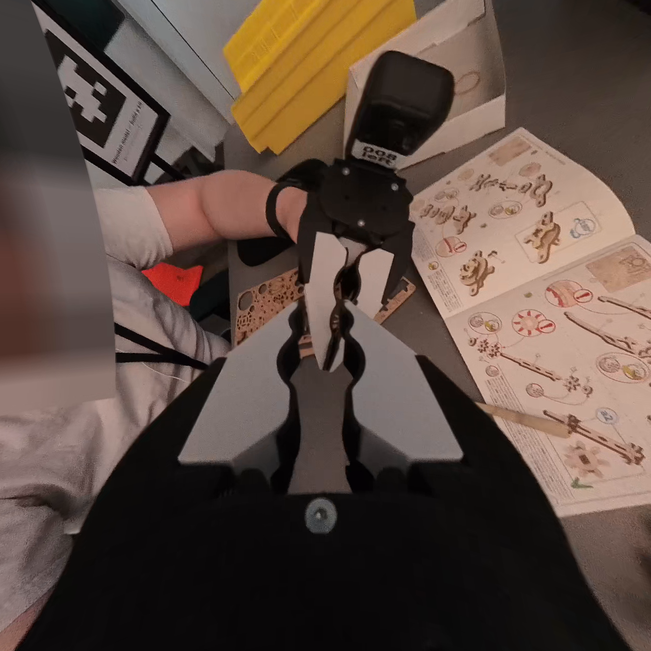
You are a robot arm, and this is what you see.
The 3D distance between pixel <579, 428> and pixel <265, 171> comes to 542 millimetres.
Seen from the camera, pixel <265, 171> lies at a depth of 493 millimetres.
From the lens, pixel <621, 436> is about 172 millimetres away.
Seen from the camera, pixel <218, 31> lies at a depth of 2014 millimetres.
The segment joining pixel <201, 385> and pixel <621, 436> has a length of 247 millimetres.
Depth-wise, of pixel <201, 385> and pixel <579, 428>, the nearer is pixel <201, 385>.
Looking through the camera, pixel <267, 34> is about 484 millimetres away.
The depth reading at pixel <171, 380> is 431 millimetres.
